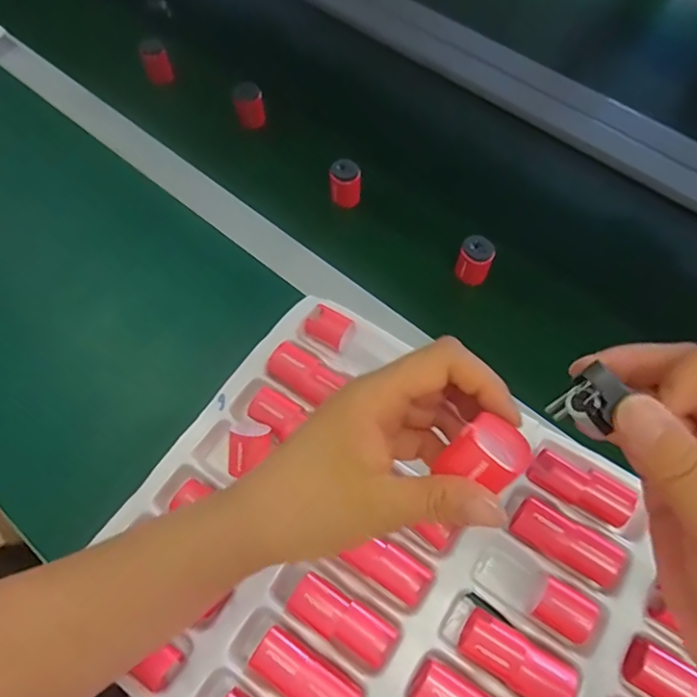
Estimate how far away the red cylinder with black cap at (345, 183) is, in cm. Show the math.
Edge pixels: (343, 158), (347, 209)
True span ≈ 5.2 cm
Span in the image = √((347 - 343)² + (209 - 158)²) = 51 px
Focal length ≈ 540 px
Depth = focal length × true span / span in the image = 540 × 5.2 / 51 = 55.1 cm
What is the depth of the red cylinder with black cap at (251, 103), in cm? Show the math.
Edge pixels: (244, 82), (253, 130)
True span ≈ 5.4 cm
Span in the image = √((253 - 244)² + (130 - 82)²) = 49 px
Depth = focal length × true span / span in the image = 540 × 5.4 / 49 = 59.5 cm
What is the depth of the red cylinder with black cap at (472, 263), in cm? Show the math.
Edge pixels: (483, 236), (464, 284)
True span ≈ 4.9 cm
Span in the image = √((483 - 464)² + (284 - 236)²) = 52 px
Depth = focal length × true span / span in the image = 540 × 4.9 / 52 = 50.9 cm
